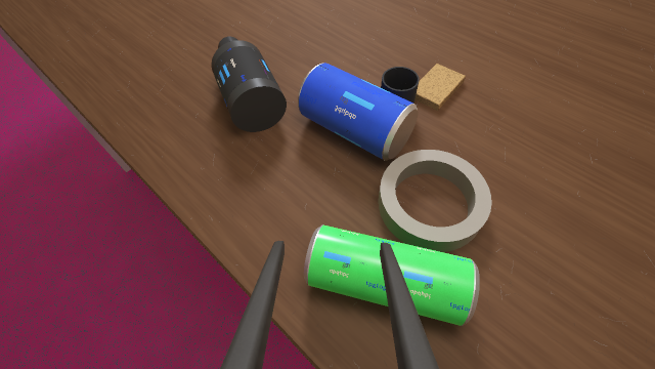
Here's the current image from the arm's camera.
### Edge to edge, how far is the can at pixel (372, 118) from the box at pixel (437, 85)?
6 centimetres

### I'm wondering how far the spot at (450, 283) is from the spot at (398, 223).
8 centimetres

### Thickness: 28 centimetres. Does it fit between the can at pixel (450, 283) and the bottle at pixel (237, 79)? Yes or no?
no

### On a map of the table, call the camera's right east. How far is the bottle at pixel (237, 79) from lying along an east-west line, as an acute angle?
66 degrees

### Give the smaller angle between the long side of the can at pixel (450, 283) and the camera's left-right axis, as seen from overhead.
15 degrees

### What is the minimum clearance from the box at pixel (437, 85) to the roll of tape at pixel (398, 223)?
8 centimetres

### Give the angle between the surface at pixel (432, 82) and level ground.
0 degrees

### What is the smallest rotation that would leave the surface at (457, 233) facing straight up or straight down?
1 degree

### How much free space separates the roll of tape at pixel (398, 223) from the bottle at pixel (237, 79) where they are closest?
14 centimetres

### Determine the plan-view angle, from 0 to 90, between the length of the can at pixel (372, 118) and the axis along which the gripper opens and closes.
37 degrees

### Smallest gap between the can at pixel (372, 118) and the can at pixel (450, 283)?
9 centimetres

